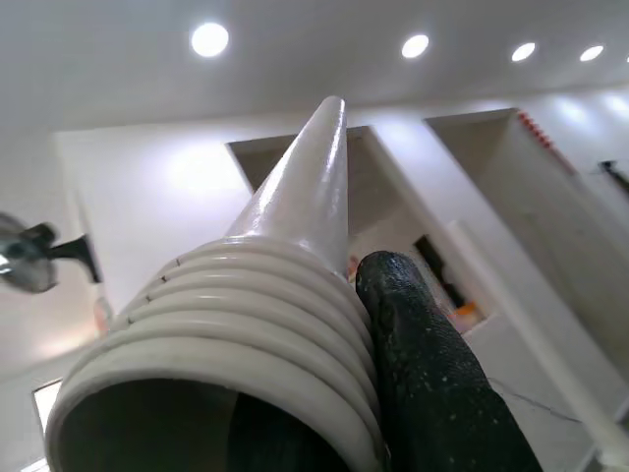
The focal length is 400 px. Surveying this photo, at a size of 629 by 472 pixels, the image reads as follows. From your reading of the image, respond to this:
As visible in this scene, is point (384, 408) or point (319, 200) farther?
point (319, 200)

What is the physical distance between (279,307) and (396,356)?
20 millimetres

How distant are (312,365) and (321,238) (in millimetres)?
34

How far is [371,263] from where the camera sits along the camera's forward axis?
0.283 ft

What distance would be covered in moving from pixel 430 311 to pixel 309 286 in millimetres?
22

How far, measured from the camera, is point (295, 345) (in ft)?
0.20

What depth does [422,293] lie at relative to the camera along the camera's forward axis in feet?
0.24

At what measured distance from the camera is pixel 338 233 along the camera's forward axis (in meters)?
0.10

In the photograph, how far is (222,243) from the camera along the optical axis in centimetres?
7.3

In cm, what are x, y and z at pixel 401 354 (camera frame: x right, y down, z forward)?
(1.4, 2.0, 6.3)

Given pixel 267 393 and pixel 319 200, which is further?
pixel 319 200

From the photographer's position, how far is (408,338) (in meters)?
0.06

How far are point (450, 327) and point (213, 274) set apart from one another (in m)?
0.04

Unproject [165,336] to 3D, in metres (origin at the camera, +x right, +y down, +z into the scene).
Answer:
(-0.024, 0.017, 0.064)

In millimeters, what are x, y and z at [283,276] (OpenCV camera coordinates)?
(-5, 8, 67)

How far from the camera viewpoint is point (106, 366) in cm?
6.2

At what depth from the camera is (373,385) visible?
0.07m

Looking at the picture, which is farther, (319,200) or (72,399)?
(319,200)

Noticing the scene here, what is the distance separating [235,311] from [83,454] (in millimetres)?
33

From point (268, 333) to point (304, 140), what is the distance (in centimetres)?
8.8

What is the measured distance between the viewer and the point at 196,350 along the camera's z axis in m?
0.06
